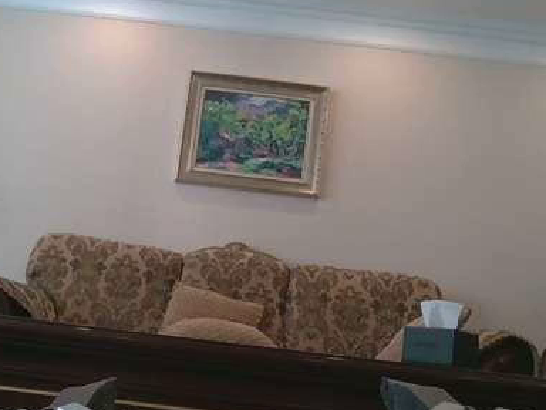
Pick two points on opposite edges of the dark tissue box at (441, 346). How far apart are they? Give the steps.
Physical size ≈ 15.9 cm
Opposite edges: (404, 343), (478, 350)
Size in pixels = √((478 − 404)² + (350 − 343)²) = 74 px
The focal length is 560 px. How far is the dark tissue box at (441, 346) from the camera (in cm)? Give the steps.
Depth = focal length × physical size ÷ size in pixels = 560 × 15.9 ÷ 74 = 120.3 cm
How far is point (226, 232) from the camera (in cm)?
316.3
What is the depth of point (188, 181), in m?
3.19
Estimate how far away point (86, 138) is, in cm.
323.7
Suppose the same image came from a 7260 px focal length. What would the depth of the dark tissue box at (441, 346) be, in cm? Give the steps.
Depth = focal length × physical size ÷ size in pixels = 7260 × 15.9 ÷ 74 = 1559.9 cm
